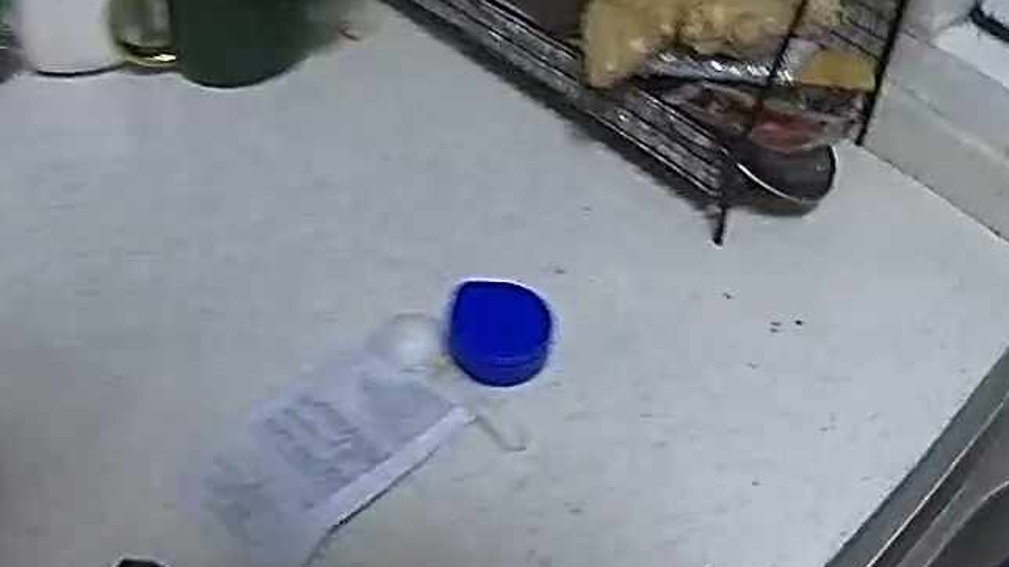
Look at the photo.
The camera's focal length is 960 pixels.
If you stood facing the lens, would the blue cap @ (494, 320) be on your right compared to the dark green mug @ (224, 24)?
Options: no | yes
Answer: no
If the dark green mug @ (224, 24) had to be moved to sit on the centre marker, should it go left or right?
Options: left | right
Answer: right
